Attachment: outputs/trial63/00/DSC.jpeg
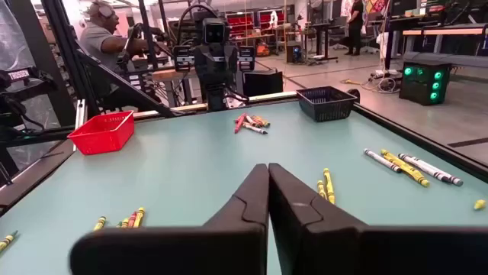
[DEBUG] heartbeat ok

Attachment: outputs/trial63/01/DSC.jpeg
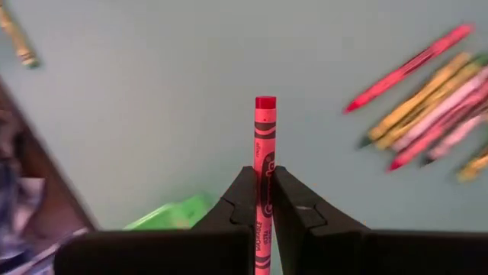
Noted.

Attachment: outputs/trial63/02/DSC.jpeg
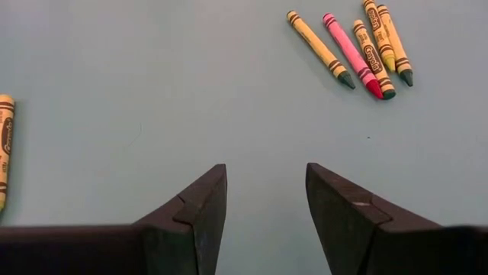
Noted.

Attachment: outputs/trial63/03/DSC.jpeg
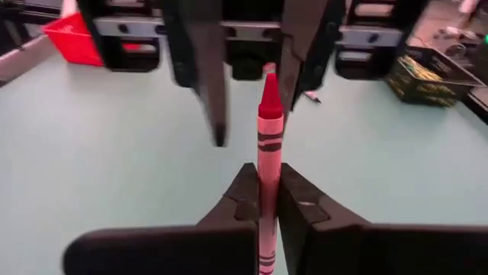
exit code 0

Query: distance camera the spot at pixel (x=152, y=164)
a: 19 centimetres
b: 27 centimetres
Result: b
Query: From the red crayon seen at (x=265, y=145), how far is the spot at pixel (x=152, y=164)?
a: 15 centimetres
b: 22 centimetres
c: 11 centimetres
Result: b
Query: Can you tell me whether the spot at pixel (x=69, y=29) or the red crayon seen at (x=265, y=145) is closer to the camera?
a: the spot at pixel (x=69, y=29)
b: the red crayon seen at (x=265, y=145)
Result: b
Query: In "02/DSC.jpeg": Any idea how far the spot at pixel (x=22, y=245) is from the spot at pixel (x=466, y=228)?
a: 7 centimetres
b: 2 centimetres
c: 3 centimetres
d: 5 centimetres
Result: a
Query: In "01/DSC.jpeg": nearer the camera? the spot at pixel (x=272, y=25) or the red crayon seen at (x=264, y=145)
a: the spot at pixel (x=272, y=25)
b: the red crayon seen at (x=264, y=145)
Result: b
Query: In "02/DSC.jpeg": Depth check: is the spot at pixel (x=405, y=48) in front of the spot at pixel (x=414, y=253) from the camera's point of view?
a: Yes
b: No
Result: b
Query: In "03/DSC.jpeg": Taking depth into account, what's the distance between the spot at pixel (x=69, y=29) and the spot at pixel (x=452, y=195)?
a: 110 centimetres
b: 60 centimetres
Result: b
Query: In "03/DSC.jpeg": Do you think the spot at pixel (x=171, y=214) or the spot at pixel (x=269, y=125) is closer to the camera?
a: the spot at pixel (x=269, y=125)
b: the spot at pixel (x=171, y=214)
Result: a
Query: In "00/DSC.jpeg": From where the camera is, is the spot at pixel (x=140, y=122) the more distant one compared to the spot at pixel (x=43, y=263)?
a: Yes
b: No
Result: a
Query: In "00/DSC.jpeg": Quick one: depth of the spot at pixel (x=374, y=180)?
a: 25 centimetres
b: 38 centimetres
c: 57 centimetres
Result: b
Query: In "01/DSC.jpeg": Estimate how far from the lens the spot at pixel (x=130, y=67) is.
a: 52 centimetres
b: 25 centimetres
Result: b
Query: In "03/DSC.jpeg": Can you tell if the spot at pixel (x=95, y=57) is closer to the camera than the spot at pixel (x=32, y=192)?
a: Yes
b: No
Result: b
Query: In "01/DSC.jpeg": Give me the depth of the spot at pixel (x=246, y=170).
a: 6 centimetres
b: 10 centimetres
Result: b
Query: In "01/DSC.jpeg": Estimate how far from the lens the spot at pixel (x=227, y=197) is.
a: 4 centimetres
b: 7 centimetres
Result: b
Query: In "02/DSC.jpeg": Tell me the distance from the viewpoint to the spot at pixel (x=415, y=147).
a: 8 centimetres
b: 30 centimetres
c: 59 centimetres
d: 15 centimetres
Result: d
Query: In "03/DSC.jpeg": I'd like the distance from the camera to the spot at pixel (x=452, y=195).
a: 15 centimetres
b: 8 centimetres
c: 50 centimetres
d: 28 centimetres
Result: d
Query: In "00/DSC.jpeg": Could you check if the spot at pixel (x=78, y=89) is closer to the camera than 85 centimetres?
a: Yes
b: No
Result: a
